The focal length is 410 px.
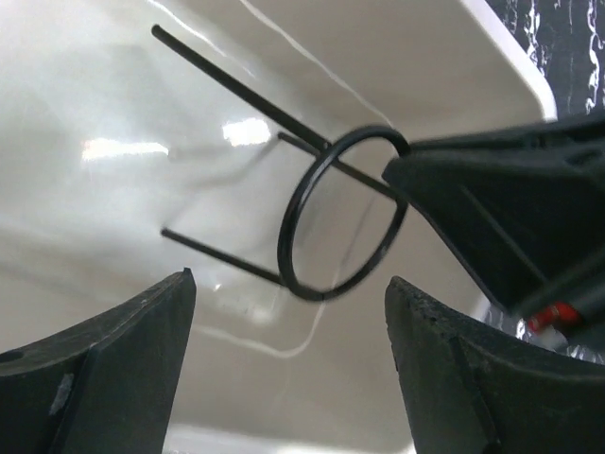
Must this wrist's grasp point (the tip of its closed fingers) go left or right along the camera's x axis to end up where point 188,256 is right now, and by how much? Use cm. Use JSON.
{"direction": "left", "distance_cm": 7.0}

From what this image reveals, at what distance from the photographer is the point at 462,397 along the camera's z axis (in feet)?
0.267

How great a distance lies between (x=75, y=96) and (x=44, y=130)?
25 mm

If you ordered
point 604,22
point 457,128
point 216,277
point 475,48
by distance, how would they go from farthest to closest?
point 604,22 → point 216,277 → point 457,128 → point 475,48

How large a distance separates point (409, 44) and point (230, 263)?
0.177 meters

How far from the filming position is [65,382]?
0.218 ft

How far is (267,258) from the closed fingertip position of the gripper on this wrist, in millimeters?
155

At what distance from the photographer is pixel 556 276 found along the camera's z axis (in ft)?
0.467

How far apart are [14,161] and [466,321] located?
234 mm

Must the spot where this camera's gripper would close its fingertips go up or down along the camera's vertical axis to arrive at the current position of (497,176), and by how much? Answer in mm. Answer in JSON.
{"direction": "up", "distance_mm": 37}

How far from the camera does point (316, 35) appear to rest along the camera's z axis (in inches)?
9.33

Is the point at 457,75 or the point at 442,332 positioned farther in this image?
the point at 457,75

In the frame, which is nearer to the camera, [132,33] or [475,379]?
[475,379]

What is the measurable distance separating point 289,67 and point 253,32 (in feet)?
0.112

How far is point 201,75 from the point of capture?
0.863 feet

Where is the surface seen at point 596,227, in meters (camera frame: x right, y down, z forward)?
(0.091, 0.000, 0.128)

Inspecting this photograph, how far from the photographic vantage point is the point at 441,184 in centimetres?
16.0

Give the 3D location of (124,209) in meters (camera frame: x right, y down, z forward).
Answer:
(-0.109, -0.011, 0.247)

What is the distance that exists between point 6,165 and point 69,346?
183mm

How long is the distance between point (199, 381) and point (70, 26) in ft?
0.662

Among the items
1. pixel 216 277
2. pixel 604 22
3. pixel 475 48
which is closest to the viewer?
pixel 475 48

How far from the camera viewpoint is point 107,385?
81 mm

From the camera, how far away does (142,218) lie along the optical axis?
25.4 centimetres

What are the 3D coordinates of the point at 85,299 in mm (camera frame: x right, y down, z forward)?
(-131, 44, 242)

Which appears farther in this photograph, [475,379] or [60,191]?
[60,191]

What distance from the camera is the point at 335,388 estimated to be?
0.232 meters

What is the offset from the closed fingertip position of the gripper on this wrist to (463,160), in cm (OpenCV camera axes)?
(6.6, -4.4, 0.3)
